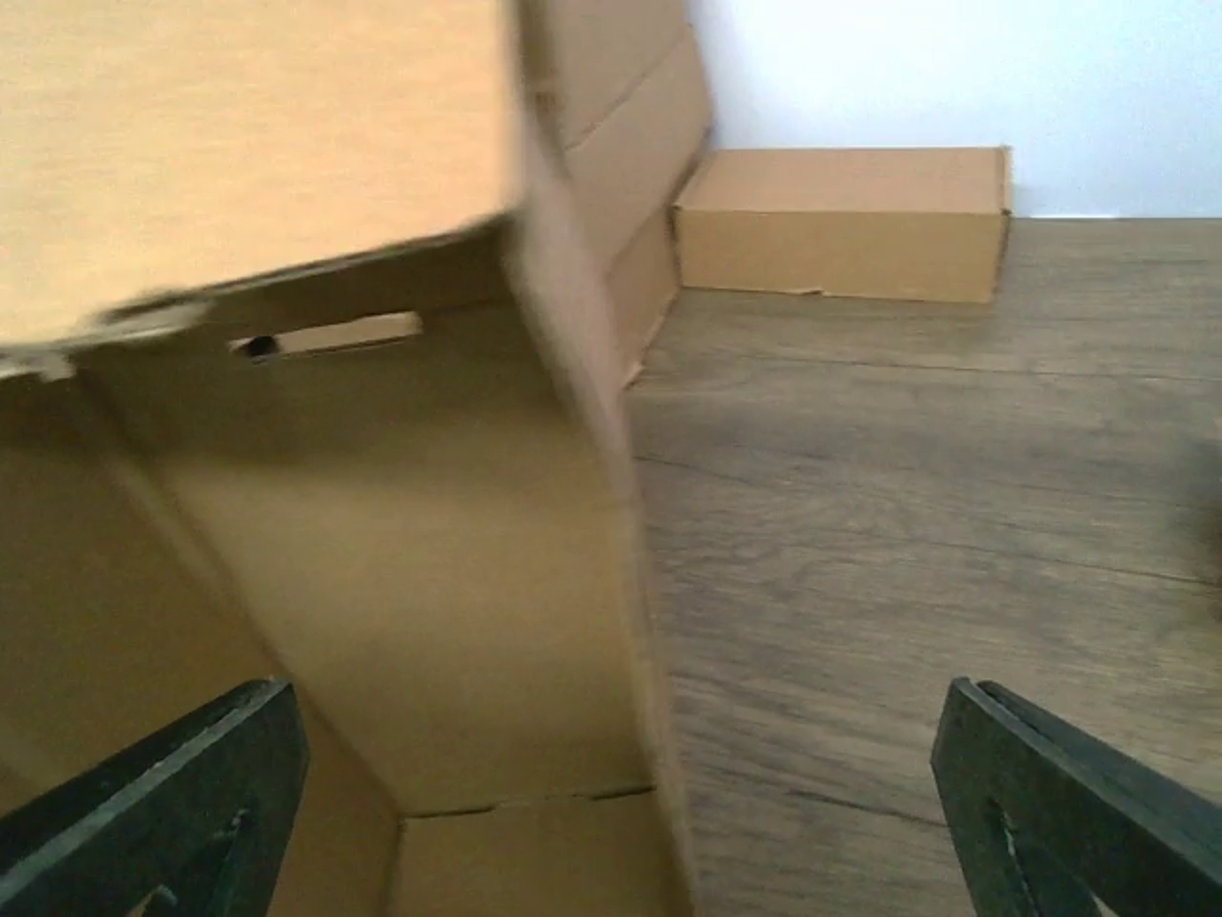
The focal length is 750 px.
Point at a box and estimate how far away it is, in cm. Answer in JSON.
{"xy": [884, 224], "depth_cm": 40.5}
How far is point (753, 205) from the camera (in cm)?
43.1
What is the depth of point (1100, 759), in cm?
7.1
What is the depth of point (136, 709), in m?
0.140
